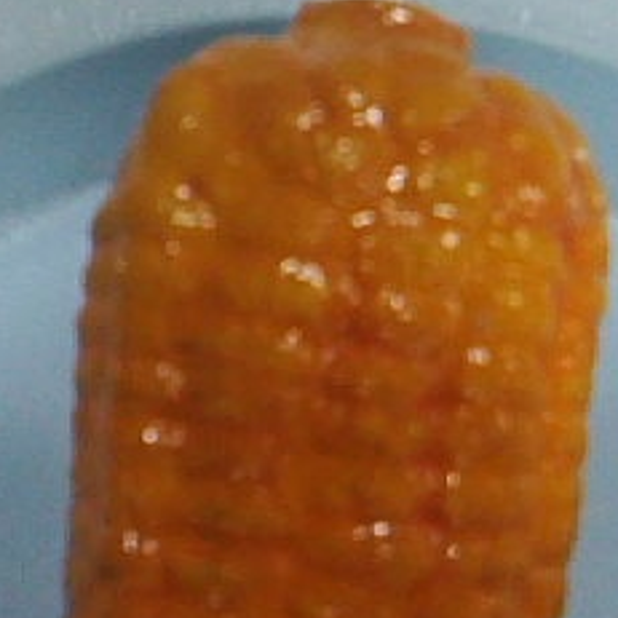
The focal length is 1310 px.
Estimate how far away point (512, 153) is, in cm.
9.6
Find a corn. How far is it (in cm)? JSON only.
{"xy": [351, 242], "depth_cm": 9.2}
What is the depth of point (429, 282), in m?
0.093
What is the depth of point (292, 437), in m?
0.093
